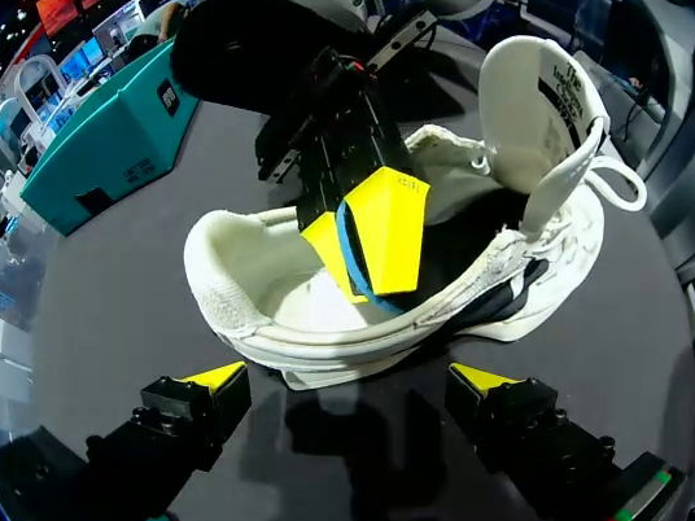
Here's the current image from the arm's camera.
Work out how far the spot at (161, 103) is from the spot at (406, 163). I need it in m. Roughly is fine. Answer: 0.39
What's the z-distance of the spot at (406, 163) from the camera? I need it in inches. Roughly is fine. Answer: 3
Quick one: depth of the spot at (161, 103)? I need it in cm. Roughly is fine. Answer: 27
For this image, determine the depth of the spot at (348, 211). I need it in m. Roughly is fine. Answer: 0.10
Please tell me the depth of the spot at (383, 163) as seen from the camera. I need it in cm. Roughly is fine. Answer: 8
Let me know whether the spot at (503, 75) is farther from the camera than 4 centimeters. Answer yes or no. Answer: yes
